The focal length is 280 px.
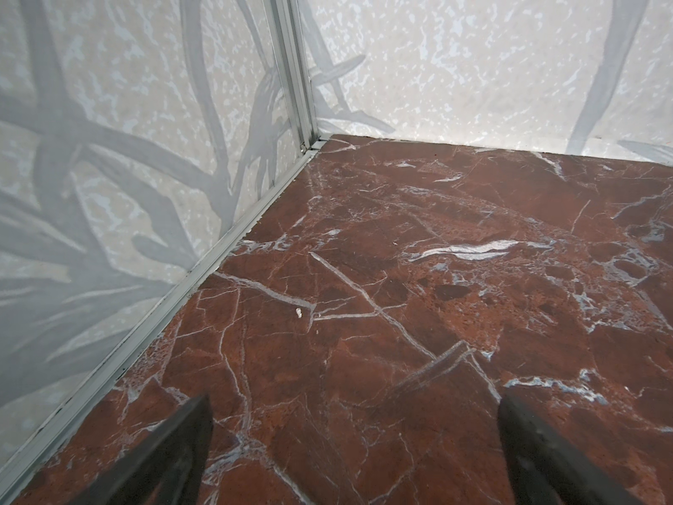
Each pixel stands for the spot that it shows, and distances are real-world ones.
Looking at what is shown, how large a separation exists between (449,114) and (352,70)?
0.151 metres

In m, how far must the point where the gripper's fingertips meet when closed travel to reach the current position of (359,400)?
0.090

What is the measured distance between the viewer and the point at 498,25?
0.309m

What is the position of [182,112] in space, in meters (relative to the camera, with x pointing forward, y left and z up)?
(0.307, 0.158, 0.135)

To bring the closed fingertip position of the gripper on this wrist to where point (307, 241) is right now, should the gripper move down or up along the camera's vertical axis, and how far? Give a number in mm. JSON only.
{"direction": "up", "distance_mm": 60}

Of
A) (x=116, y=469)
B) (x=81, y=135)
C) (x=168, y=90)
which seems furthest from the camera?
(x=168, y=90)

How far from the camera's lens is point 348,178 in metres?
0.351

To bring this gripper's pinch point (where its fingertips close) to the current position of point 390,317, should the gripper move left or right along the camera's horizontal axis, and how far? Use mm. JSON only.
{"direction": "right", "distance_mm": 35}

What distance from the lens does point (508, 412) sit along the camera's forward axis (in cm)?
8.4

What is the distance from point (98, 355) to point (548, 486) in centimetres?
34.3

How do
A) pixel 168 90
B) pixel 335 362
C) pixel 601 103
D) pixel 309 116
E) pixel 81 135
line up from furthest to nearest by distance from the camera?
1. pixel 309 116
2. pixel 601 103
3. pixel 168 90
4. pixel 81 135
5. pixel 335 362

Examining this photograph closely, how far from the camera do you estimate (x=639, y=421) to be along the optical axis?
14.4 centimetres

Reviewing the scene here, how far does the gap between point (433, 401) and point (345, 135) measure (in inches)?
14.31

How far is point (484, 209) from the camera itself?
0.915ft

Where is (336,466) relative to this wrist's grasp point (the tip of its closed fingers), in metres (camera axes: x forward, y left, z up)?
(0.061, 0.006, -0.058)

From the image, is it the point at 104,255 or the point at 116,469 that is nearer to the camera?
the point at 116,469

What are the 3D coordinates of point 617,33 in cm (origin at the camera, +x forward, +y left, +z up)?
(27.2, -29.4, 21.4)

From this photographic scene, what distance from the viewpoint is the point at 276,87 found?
1.379 feet

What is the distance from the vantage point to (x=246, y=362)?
20.6cm

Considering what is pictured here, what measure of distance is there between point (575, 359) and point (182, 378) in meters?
0.262

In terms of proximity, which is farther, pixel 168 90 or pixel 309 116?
pixel 309 116

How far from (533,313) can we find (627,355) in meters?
0.055

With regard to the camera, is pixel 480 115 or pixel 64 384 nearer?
pixel 64 384

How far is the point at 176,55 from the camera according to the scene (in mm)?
290

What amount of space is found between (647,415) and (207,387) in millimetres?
265

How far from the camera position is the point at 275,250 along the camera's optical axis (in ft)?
0.921

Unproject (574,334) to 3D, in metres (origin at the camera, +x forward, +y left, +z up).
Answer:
(0.181, -0.163, -0.053)
